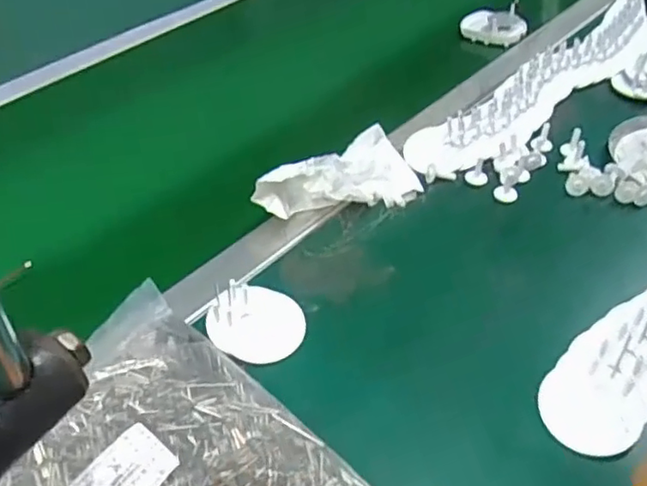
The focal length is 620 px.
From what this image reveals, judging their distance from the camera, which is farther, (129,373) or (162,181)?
(162,181)

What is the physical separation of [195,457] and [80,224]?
1.408 ft

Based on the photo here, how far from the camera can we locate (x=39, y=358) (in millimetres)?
174

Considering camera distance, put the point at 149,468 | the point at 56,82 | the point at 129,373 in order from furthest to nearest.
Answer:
the point at 56,82 > the point at 129,373 > the point at 149,468

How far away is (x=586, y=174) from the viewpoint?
56.7 centimetres

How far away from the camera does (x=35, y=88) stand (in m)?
0.704

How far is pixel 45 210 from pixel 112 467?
42.3cm

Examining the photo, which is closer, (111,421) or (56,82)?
(111,421)

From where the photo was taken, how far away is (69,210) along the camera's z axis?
2.325 ft

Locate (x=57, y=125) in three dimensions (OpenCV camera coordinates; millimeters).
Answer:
(-306, -135, 708)

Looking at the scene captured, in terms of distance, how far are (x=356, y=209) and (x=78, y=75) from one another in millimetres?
389

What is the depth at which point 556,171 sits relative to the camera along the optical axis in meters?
0.581

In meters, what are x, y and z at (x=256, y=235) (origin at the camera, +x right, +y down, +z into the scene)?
(-0.059, -0.006, 0.544)

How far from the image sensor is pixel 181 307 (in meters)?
0.485

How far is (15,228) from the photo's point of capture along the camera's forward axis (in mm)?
673

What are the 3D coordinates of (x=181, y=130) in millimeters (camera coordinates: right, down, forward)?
(-175, -138, 761)

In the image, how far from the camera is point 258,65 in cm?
77.0

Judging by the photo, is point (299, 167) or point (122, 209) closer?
point (299, 167)

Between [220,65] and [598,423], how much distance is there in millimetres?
585

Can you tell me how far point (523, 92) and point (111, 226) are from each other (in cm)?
48.6

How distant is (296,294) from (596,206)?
0.948 feet

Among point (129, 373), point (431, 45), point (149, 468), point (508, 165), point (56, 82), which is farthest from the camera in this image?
point (431, 45)

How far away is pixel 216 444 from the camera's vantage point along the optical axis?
14.82 inches
